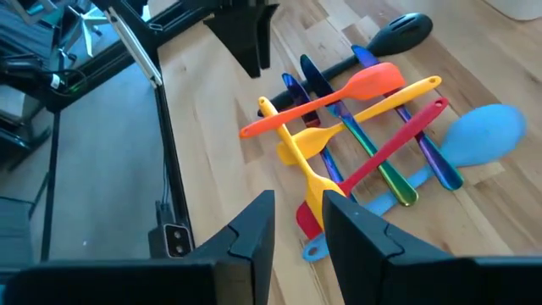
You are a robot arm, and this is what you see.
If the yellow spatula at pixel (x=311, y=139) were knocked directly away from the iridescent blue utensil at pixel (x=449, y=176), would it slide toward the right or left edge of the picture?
left
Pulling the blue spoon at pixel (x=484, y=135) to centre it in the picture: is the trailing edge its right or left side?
right
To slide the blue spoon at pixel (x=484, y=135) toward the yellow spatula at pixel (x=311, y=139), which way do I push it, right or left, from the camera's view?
left
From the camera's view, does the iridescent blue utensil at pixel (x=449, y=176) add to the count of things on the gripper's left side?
no
